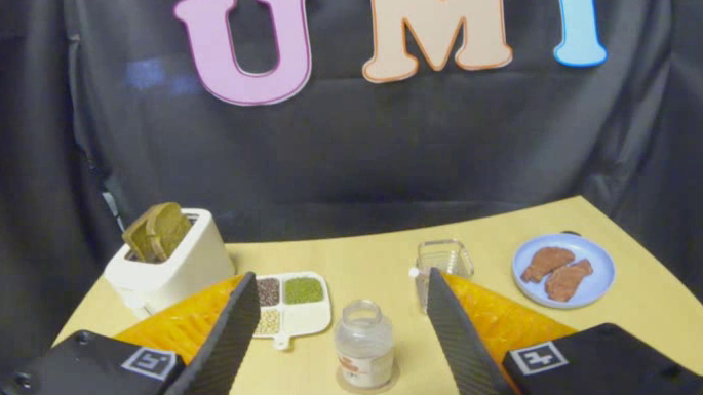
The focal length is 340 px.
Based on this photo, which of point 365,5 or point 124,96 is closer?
point 365,5

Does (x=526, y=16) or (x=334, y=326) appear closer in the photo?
(x=334, y=326)

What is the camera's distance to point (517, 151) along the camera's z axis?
730mm

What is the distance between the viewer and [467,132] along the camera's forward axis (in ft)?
2.288

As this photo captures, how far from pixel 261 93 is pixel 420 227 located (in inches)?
20.28

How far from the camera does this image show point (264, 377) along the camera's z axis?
15.49 inches

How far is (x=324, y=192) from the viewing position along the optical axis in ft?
2.486

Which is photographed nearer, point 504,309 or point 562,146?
point 504,309

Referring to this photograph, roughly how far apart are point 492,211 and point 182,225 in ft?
2.312

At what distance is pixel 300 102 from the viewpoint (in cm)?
64.2

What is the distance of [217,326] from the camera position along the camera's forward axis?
0.101m

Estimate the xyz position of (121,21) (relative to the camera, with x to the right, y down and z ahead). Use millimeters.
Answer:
(-512, -415, 507)

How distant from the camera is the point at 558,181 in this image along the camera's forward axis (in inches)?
30.24

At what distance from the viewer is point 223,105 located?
635 mm

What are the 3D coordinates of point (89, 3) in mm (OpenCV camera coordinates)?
(-614, -473, 462)

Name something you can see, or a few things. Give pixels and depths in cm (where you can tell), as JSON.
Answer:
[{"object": "clear cup", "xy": [444, 260]}, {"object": "small clear bottle", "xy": [365, 344]}, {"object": "white toaster", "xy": [168, 265], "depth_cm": 38.4}, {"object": "blue plate", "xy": [564, 269], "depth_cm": 49.3}, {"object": "pale round coaster", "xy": [362, 391], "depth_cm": 37.3}]

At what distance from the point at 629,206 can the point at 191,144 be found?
1.211m

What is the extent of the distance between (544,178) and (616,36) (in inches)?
19.59
